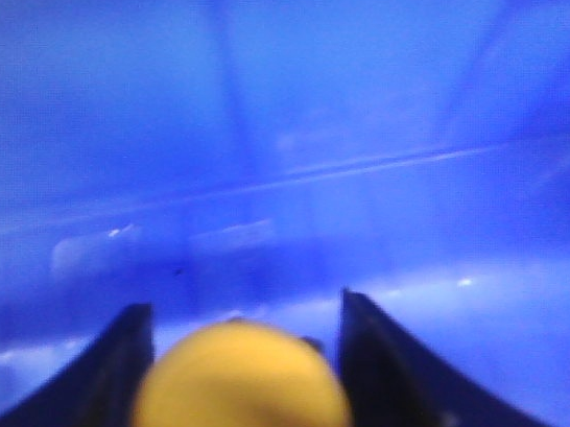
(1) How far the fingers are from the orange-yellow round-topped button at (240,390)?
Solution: 3.0cm
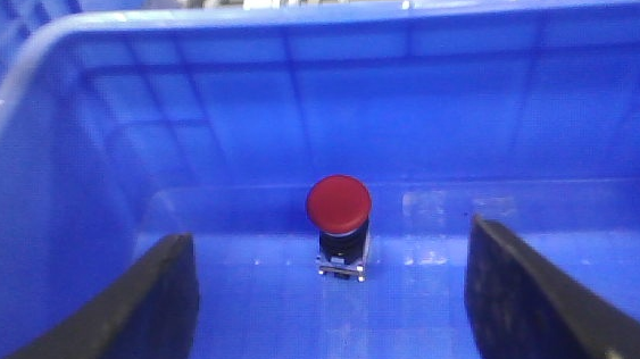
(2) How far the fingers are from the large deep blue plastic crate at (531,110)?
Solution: 27.0cm
